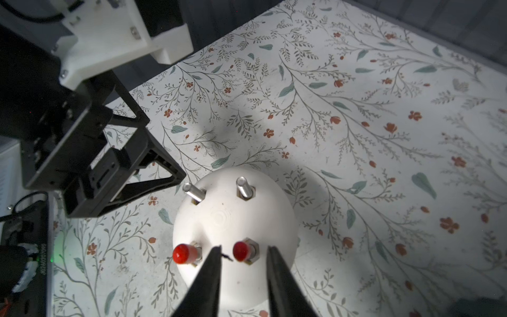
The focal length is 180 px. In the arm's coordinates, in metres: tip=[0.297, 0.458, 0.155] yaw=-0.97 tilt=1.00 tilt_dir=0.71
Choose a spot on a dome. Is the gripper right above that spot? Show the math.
Dome: pixel (235, 219)
Going straight down, the gripper lands at: (265, 262)
Gap right in the picture ≈ -0.013 m
Gap up in the picture ≈ 0.023 m
Picture right, in the arm's axes = (cos(yaw), sin(yaw)) = (cos(-0.97), sin(-0.97)) = (0.565, -0.825)
Picture up, in the arm's axes = (-sin(yaw), cos(yaw)) = (0.825, 0.565)
Move = gap right × picture right + gap up × picture up = -0.013 × (0.565, -0.825) + 0.023 × (0.825, 0.565) = (0.012, 0.024) m
Target = tip + move = (0.297, 0.458) + (0.012, 0.024) = (0.309, 0.482) m
Distance to move = √(0.012² + 0.024²) = 0.027 m
Lined up (within 0.02 m)? 0.027 ≥ 0.02, so no
